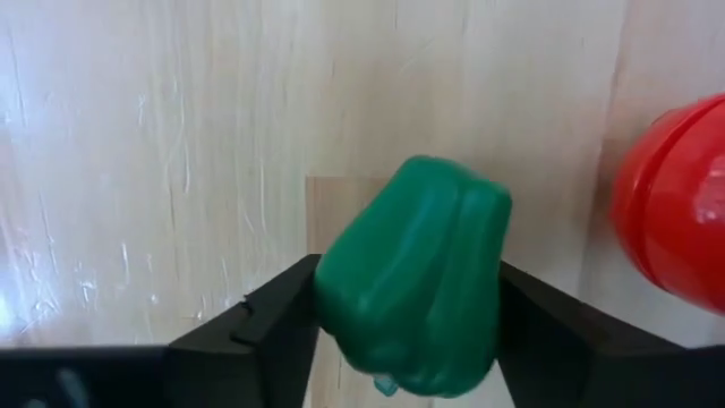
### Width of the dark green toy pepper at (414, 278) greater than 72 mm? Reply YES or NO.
NO.

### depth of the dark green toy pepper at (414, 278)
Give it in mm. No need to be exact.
80

